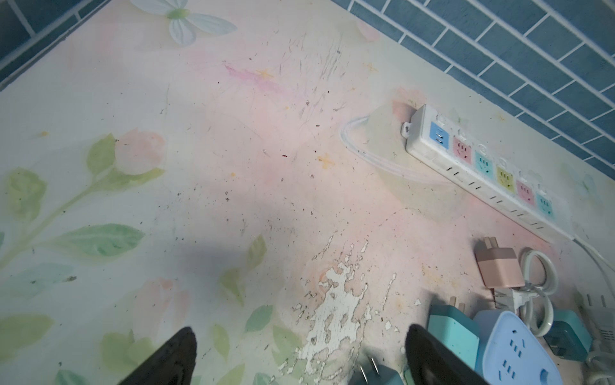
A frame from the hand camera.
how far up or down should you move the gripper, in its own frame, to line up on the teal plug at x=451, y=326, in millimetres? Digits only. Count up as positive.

-106

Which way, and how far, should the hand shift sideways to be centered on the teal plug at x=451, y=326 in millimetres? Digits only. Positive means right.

+149

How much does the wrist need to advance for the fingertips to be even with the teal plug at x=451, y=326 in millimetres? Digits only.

77

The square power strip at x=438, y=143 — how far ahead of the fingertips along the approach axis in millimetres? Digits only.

244

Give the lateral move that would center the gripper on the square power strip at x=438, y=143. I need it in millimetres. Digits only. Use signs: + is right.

+195

